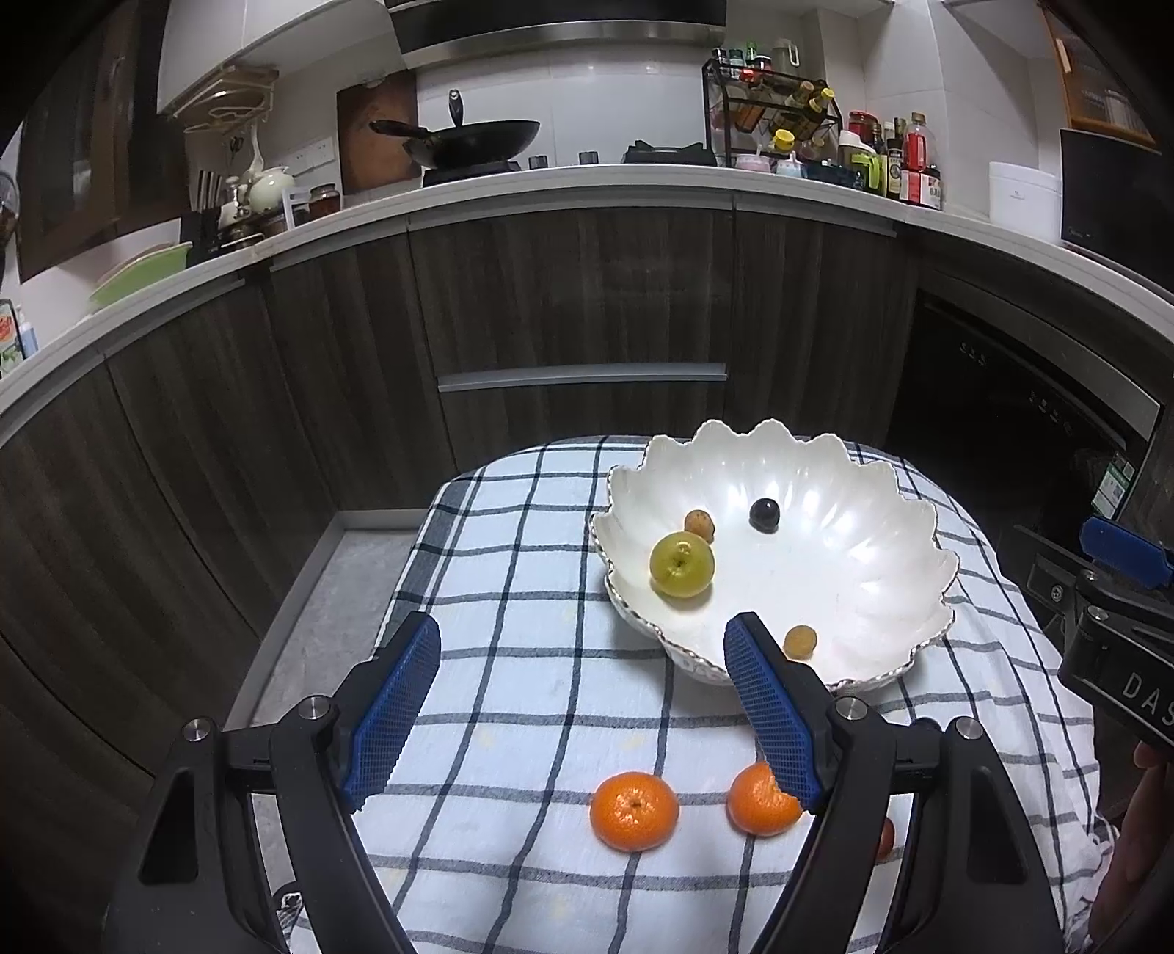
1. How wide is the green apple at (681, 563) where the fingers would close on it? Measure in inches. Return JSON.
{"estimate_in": 1.9}
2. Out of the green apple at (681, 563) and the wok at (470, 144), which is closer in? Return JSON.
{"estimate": "green apple"}
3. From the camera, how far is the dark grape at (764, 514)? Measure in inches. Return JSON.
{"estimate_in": 14.7}
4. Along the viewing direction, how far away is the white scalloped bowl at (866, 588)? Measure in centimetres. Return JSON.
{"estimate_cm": 31.4}
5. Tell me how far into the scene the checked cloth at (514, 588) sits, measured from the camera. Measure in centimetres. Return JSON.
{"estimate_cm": 35.6}
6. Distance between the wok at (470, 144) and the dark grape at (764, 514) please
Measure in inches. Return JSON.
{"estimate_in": 37.5}
